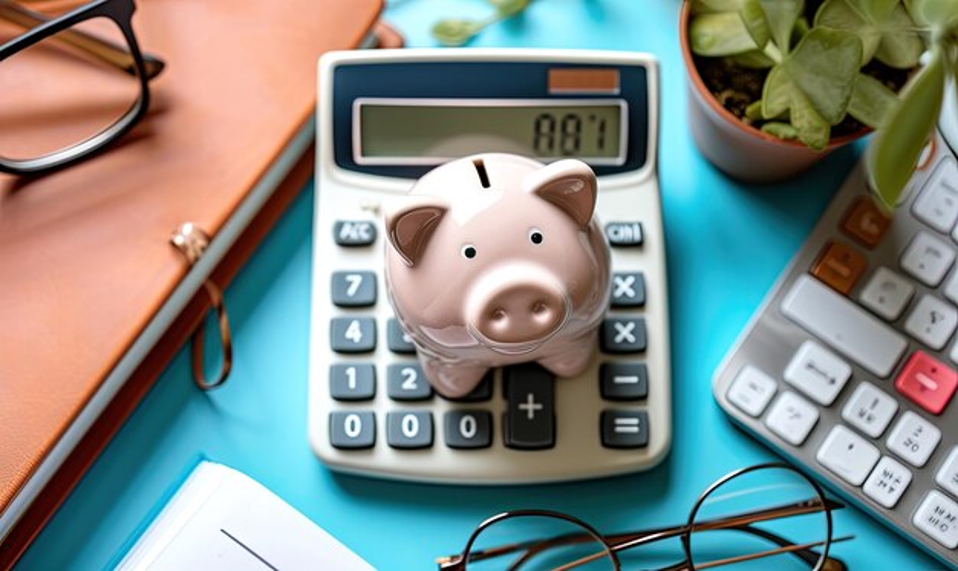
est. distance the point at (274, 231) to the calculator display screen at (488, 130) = 9.1 cm
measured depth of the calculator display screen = 58.8 cm
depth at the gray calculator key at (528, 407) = 57.0 cm
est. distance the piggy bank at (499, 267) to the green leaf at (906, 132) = 12.3 cm
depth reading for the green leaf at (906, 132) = 45.3 cm
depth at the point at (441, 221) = 49.6 cm
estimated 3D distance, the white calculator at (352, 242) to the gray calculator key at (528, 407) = 8.6 cm
